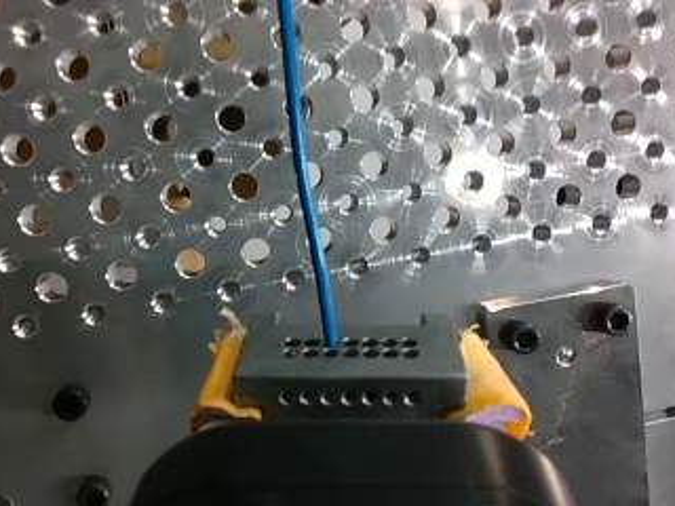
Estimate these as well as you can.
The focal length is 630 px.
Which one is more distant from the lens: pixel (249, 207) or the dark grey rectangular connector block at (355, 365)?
pixel (249, 207)
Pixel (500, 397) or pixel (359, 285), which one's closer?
pixel (500, 397)
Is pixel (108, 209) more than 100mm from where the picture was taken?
yep
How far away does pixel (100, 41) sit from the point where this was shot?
180mm
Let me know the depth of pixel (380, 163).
194mm
